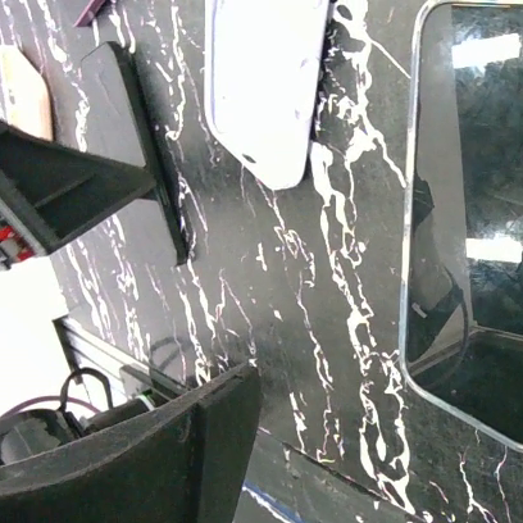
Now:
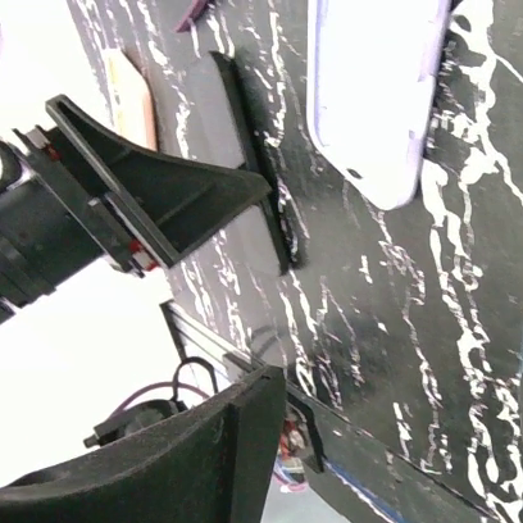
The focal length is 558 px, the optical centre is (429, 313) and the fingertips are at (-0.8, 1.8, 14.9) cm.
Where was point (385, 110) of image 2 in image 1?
[275, 92]
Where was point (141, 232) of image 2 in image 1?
[15, 215]
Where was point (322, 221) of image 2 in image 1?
[220, 212]
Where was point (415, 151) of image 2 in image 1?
[304, 133]
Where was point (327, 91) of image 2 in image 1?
[222, 78]
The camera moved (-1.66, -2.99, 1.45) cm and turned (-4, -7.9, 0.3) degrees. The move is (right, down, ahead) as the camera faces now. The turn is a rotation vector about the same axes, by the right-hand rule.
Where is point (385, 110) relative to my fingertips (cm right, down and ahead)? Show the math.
In image 1: (275, 92)
Lens distortion: small
With the camera's turn undone = (275, 92) rotated by (4, 7.9, -0.3) degrees = (351, 53)
Parallax in y = 53 − 110 = -57 px
Pixels from centre = 53 − 313 = -260 px
Depth = (focal length × move down − pixels from centre × move ahead) ÷ parallax = (558 × (-2.99) − (-260) × 1.45) ÷ (-57) = (-1668.42 − (-377)) ÷ (-57) = -1291.42 ÷ (-57) = 22.7 cm
Right of the camera = (x − centre x) × depth ÷ focal length = (385 − 429) × 22.7 ÷ 558 = -1.8 cm
Down from the camera = (y − centre y) × depth ÷ focal length = (110 − 313) × 22.7 ÷ 558 = -8.3 cm
Offset = (right, down, depth) − fingertips = (-1.8, -8.3, 22.7) − (-0.8, 1.8, 14.9) = (-1.0, -10.1, 7.8) cm
Between the fingers? no
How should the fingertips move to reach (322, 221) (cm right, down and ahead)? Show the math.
In image 1: (220, 212)
Lens distortion: small
With the camera's turn undone = (220, 212) rotated by (4, 7.9, -0.3) degrees = (301, 177)
Parallax in y = 177 − 221 = -44 px
Pixels from centre = 177 − 313 = -136 px
Depth = (focal length × move down − pixels from centre × move ahead) ÷ parallax = (558 × (-2.99) − (-136) × 1.45) ÷ (-44) = (-1668.42 − (-197.2)) ÷ (-44) = -1471.22 ÷ (-44) = 33.4 cm
Right of the camera = (x − centre x) × depth ÷ focal length = (322 − 429) × 33.4 ÷ 558 = -6.4 cm
Down from the camera = (y − centre y) × depth ÷ focal length = (221 − 313) × 33.4 ÷ 558 = -5.5 cm
Offset = (right, down, depth) − fingertips = (-6.4, -5.5, 33.4) − (-0.8, 1.8, 14.9) = (-5.6, -7.3, 18.5) cm
Between the fingers? no
